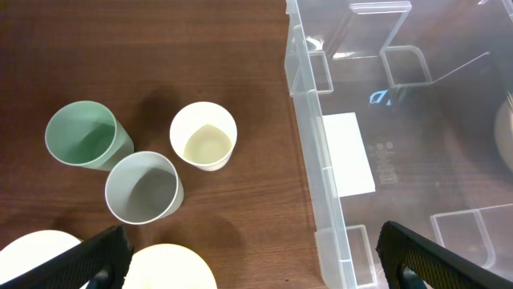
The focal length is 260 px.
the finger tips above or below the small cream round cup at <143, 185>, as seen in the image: below
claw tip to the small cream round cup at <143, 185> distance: 29.2 centimetres
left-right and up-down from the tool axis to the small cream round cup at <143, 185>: left by 15.2 centimetres, then down by 12.8 centimetres
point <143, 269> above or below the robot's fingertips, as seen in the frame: below
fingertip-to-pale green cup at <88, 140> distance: 34.3 centimetres
